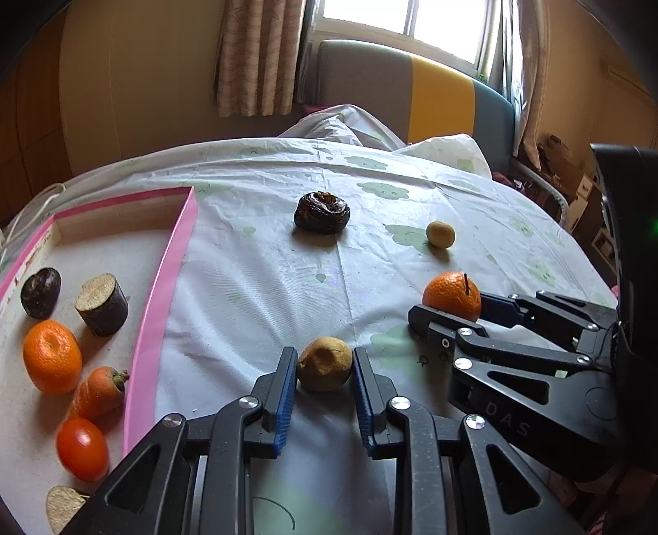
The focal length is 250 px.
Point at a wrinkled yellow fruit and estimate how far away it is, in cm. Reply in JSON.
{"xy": [324, 368], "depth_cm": 10.5}
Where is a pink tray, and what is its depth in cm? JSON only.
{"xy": [161, 304], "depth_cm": 11.7}
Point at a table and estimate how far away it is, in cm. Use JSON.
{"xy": [255, 296], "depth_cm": 15.2}
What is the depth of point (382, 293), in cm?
16.8
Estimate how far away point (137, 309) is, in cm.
12.7
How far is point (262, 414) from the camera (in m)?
0.074
